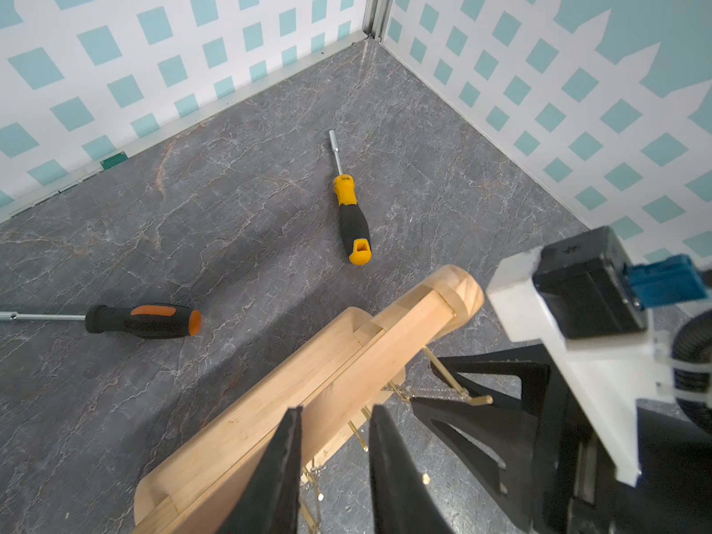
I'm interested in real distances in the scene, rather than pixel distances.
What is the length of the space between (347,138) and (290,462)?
407mm

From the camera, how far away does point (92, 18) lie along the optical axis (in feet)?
0.873

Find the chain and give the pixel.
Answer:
(436,392)

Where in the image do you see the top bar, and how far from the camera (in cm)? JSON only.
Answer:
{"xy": [320, 366], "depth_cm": 29.6}

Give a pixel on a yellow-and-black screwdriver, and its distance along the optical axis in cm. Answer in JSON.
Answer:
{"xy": [351, 221], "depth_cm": 34.1}

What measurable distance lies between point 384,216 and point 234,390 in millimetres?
250

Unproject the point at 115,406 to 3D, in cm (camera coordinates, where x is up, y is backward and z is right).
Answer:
(-11.7, -25.4, -21.6)

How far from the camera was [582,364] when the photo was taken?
133mm

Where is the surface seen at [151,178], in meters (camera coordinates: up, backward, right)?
(0.100, -0.338, -0.246)

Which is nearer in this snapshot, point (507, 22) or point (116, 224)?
point (116, 224)

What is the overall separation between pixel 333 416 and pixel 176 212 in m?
0.311

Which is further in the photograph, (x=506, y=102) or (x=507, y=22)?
(x=506, y=102)

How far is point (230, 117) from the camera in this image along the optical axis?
1.288 feet

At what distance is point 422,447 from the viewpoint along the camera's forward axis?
29.5 centimetres

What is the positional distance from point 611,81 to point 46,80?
62.8 centimetres

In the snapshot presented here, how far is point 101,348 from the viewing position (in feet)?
0.876

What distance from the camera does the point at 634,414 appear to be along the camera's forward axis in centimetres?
14.1

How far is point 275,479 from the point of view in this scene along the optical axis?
0.067 m

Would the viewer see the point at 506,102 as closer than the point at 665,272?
No

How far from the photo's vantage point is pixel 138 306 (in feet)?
0.869
